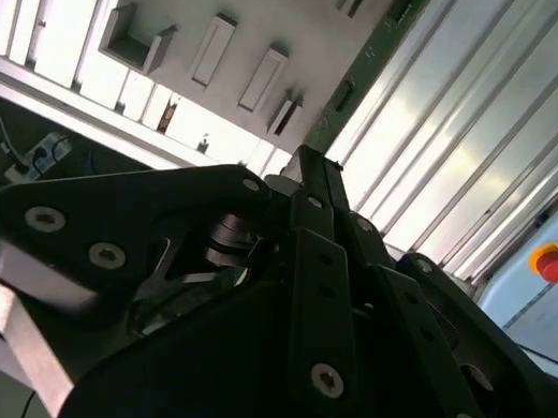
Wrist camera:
### Is the spot at (12,242) more distant from the camera than 10 centimetres?
Options: No | Yes
No

### What distance separates the spot at (457,55) from the spot at (75,164)?
Options: 61.0 centimetres | 124.2 centimetres
124.2 centimetres

### Okay, the spot at (23,312) versus the spot at (304,92): which one's closer to the camera?
Options: the spot at (23,312) | the spot at (304,92)
the spot at (23,312)

### Between the spot at (457,55) and the spot at (75,164), which is further from where the shot was taken?
Options: the spot at (457,55) | the spot at (75,164)
the spot at (75,164)

### Estimate the distance from the camera to the spot at (420,309).
Options: 9.4 centimetres | 16.4 centimetres | 28.9 centimetres | 5.3 centimetres
9.4 centimetres

